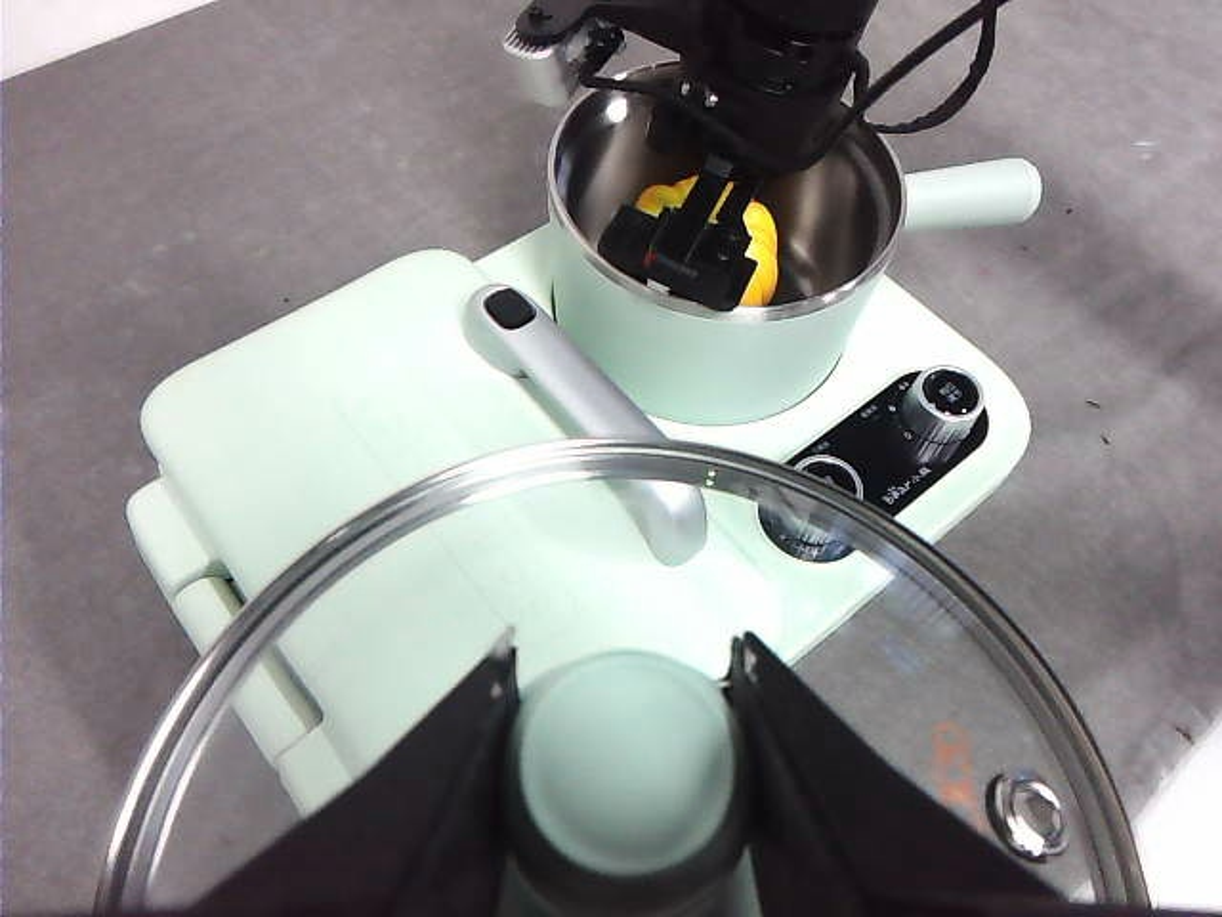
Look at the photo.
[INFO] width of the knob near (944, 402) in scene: 33 millimetres
